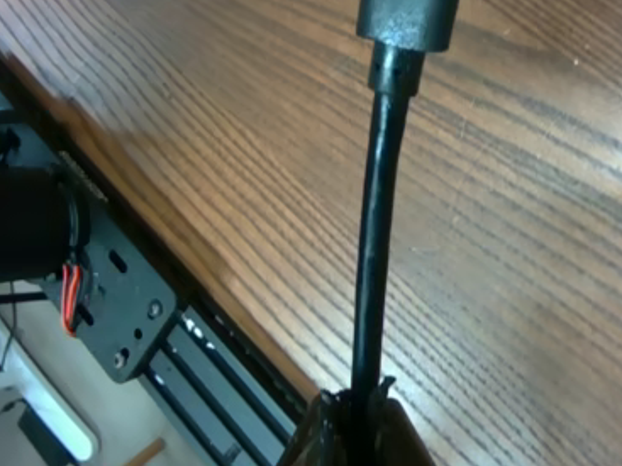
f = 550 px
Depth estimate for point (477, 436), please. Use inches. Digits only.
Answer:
9.6
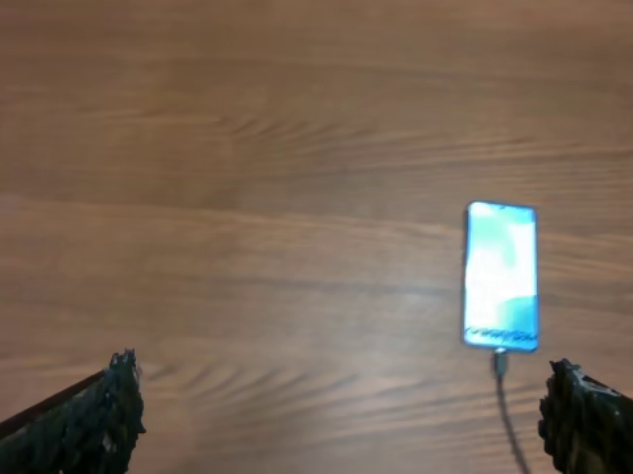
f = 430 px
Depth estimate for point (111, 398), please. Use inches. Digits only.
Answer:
3.5
